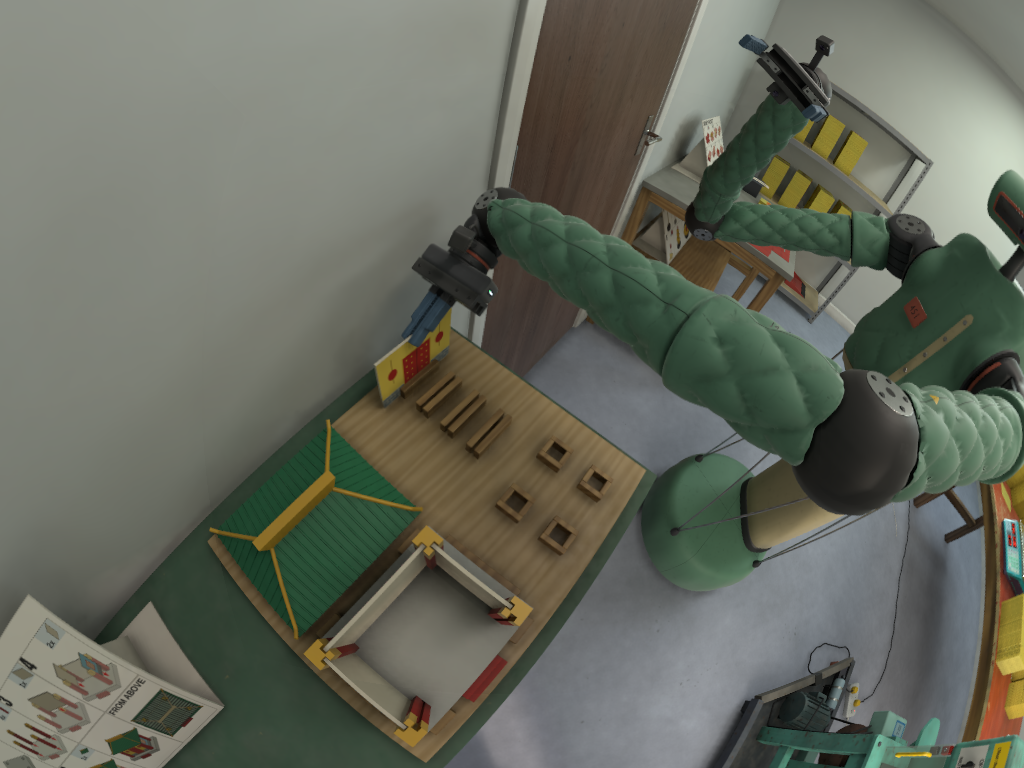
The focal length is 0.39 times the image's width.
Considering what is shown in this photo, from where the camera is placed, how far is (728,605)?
4.028ft

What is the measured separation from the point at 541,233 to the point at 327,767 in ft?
2.344

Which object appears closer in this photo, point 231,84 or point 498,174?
point 231,84

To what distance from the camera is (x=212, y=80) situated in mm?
180

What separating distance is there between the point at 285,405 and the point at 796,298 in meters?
3.178

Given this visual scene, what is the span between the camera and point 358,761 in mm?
309

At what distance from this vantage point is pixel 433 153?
1.504ft

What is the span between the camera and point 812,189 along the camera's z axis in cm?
211.2

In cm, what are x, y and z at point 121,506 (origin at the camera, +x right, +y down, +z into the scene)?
(-48.6, 15.3, 30.2)

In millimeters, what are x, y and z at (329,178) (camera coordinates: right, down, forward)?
(-197, -222, 356)

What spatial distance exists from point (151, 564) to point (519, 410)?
661mm

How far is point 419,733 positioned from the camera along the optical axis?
0.249 meters

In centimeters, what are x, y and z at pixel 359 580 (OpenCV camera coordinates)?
(-19.7, 25.4, 44.2)

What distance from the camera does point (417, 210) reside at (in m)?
0.512

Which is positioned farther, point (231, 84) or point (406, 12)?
point (406, 12)

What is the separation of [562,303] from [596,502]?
3.404 ft

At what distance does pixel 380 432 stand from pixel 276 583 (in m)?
0.268

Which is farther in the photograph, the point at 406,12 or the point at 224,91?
the point at 406,12

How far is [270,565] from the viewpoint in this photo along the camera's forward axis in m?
0.383

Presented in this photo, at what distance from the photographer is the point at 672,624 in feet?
3.849

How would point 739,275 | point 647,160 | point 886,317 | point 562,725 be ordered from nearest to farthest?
point 886,317, point 562,725, point 647,160, point 739,275

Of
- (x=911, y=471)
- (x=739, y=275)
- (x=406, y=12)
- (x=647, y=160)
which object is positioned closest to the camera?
(x=911, y=471)

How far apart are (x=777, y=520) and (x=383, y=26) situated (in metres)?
1.479
